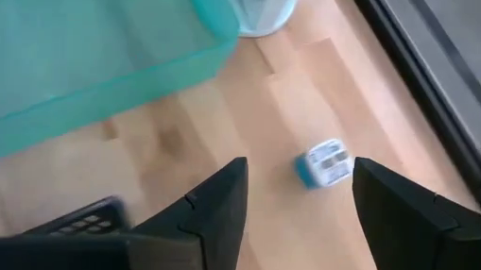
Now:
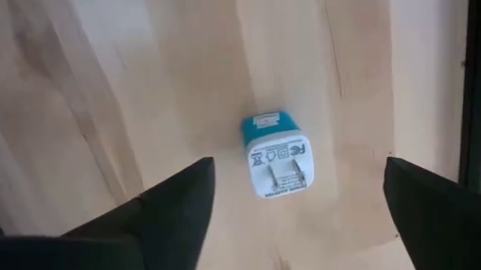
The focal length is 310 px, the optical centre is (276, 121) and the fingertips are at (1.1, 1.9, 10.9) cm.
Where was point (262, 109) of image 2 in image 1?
[307, 150]
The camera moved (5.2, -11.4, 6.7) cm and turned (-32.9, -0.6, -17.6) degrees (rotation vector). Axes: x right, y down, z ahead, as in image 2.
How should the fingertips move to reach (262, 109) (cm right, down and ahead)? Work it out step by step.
Same point in image 1: (307, 150)
Lens distortion: small
Corrected for the turn = (307, 150) rotated by (32.9, 0.6, 17.6) degrees = (333, -27)
Disparity in y = -27 - 109 = -136 px
Pixels from centre = -27 - 121 = -148 px
Depth = (focal length * move down - pixels from centre * move ahead) / disparity = (310 * (-11.4) - (-148) * 6.7) / (-136) = (-3534 - (-991.6)) / (-136) = -2542.4 / (-136) = 18.7 cm
Right of the camera = (x - centre x) * depth / focal length = (262 - 276) * 18.7 / 310 = -0.8 cm
Down from the camera = (y - centre y) * depth / focal length = (109 - 121) * 18.7 / 310 = -0.7 cm
From the fingertips = (right, down, depth) - fingertips = (-0.8, -0.7, 18.7) - (1.1, 1.9, 10.9) = (-1.9, -2.6, 7.8) cm
Between the fingers? no
